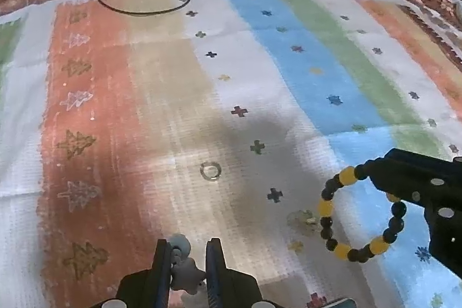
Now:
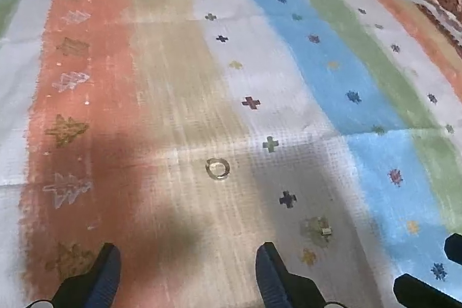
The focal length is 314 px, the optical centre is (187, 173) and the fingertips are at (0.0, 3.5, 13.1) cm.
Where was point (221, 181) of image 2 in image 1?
[214, 182]
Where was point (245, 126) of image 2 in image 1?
[233, 132]
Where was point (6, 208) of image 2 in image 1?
[24, 214]
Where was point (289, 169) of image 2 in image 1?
[275, 169]
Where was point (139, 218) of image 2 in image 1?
[143, 218]
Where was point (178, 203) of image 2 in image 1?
[177, 203]
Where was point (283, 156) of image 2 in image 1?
[269, 157]
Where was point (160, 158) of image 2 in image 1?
[160, 164]
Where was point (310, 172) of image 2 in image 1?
[295, 170]
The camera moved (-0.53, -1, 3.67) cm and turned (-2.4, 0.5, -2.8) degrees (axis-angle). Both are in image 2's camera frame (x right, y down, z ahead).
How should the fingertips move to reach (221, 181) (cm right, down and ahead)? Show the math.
Match in image 1: (214, 182)
Lens distortion: small
Without the rotation = (214, 182) rotated by (2.4, -0.5, 2.8) degrees = (211, 170)
Shift in y = 170 − 181 = -11 px
Pixels from centre = 170 − 173 = -3 px
Depth = (focal length × move down − pixels from centre × move ahead) ÷ shift = (314 × (-1) − (-3) × 3.67) ÷ (-11) = (-314 − (-11.01)) ÷ (-11) = -302.99 ÷ (-11) = 27.5 cm
Right of the camera = (x − centre x) × depth ÷ focal length = (221 − 187) × 27.5 ÷ 314 = 3.0 cm
Down from the camera = (y − centre y) × depth ÷ focal length = (181 − 173) × 27.5 ÷ 314 = 0.7 cm
From the fingertips = (right, down, depth) − fingertips = (3.0, 0.7, 27.5) − (0.0, 3.5, 13.1) = (3.0, -2.8, 14.4) cm
Is that point where the fingertips would close? no
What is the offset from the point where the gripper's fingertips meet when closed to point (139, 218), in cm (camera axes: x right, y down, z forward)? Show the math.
Match in image 1: (143, 218)
Lens distortion: small
Without the rotation = (143, 218) rotated by (2.4, -0.5, 2.8) degrees = (139, 202)
Shift in y = 202 − 218 = -16 px
Pixels from centre = 202 − 173 = 29 px
Depth = (focal length × move down − pixels from centre × move ahead) ÷ shift = (314 × (-1) − 29 × 3.67) ÷ (-16) = (-314 − 106.43) ÷ (-16) = -420.43 ÷ (-16) = 26.3 cm
Right of the camera = (x − centre x) × depth ÷ focal length = (139 − 187) × 26.3 ÷ 314 = -4.0 cm
Down from the camera = (y − centre y) × depth ÷ focal length = (218 − 173) × 26.3 ÷ 314 = 3.8 cm
From the fingertips = (right, down, depth) − fingertips = (-4.0, 3.8, 26.3) − (0.0, 3.5, 13.1) = (-4.0, 0.3, 13.2) cm
Is that point where the fingertips would close? no
